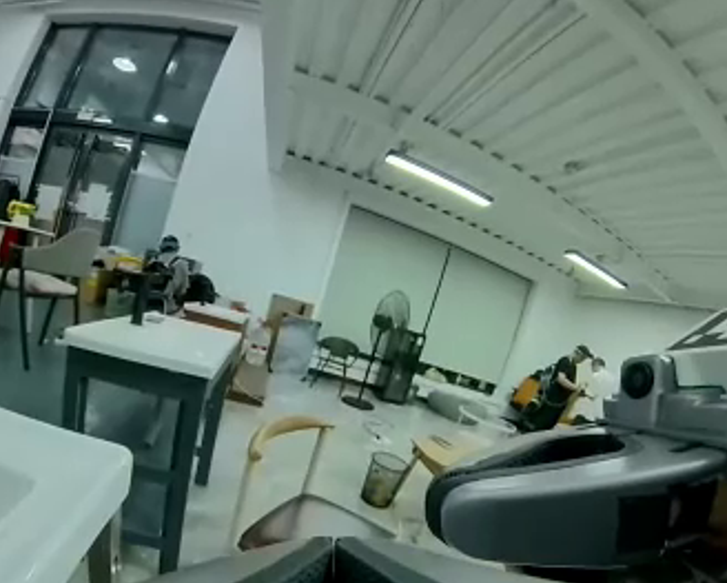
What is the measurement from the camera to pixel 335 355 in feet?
14.309

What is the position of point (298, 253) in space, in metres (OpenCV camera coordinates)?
(-0.881, -0.532, 4.625)

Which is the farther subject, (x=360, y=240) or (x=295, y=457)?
(x=360, y=240)

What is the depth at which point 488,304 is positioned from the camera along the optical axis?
559.0 cm

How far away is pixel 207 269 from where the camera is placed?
4.228 meters

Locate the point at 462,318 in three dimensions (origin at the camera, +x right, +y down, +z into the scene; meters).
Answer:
(1.614, 0.399, 5.474)

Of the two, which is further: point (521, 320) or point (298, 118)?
point (521, 320)

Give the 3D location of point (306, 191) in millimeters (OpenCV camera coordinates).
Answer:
(-752, -1390, 4666)

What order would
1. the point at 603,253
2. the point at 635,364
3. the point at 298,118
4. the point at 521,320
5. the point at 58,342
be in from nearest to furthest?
the point at 635,364 → the point at 58,342 → the point at 298,118 → the point at 603,253 → the point at 521,320

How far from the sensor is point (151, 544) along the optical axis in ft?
2.246

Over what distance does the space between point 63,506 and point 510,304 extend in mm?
6186

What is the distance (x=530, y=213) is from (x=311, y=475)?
4.175 meters

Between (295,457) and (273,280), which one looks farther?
(273,280)

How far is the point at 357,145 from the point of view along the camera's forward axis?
3.919 m

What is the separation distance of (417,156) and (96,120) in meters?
4.519

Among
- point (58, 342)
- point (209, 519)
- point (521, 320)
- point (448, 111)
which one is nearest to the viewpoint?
point (209, 519)

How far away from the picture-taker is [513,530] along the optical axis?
0.266 feet

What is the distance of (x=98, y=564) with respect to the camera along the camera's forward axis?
8.60 inches

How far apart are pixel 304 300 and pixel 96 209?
10.921 feet

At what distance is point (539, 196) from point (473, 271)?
2130 mm

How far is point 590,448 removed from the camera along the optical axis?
0.127 meters

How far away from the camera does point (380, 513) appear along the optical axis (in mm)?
1589

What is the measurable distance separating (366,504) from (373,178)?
420.9 cm
